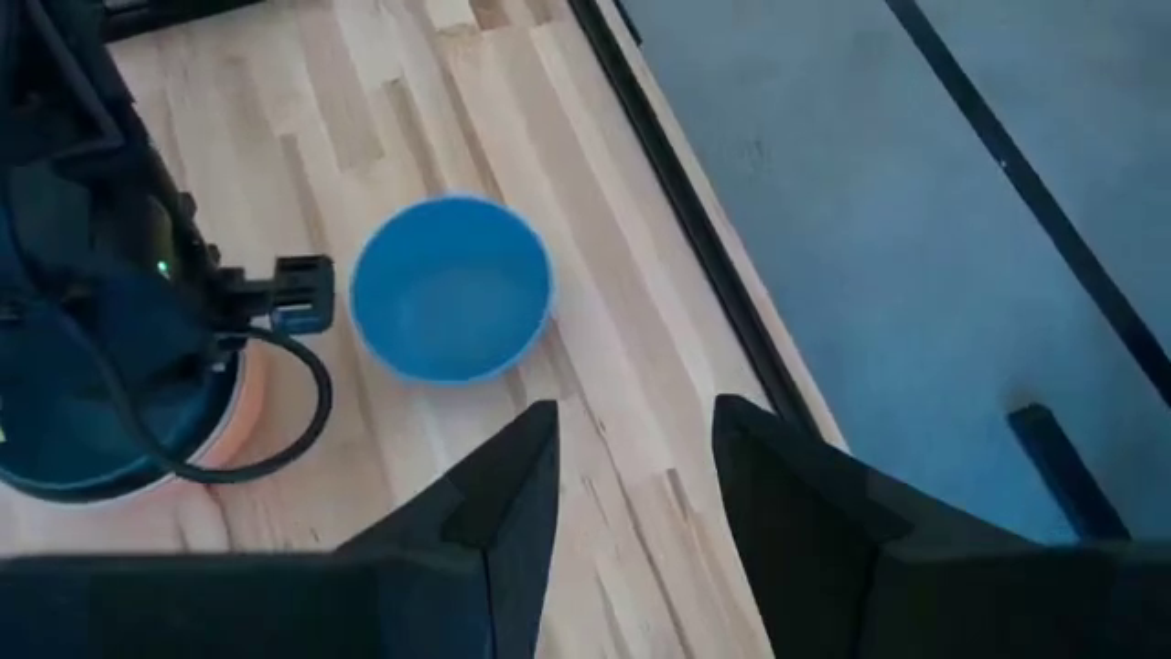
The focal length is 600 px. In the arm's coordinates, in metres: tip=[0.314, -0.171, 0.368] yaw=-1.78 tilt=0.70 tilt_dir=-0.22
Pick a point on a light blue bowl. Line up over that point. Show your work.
Light blue bowl: at (452, 290)
Going straight down, the gripper lands at: (592, 513)
Error right in the image ≈ -0.118 m
Error up in the image ≈ 0.181 m
Image right, in the arm's axes = (cos(yaw), sin(yaw)) = (cos(-1.78), sin(-1.78)) = (-0.208, -0.978)
Image up, in the arm's axes = (-sin(yaw), cos(yaw)) = (0.978, -0.208)
Move = error right × image right + error up × image up = -0.118 × (-0.208, -0.978) + 0.181 × (0.978, -0.208) = (0.202, 0.078) m
New position = tip + move = (0.314, -0.171) + (0.202, 0.078) = (0.516, -0.093) m
Distance to move = √(0.202² + 0.078²) = 0.217 m
Already lined up (within 0.02 m)? 0.217 ≥ 0.02, so no
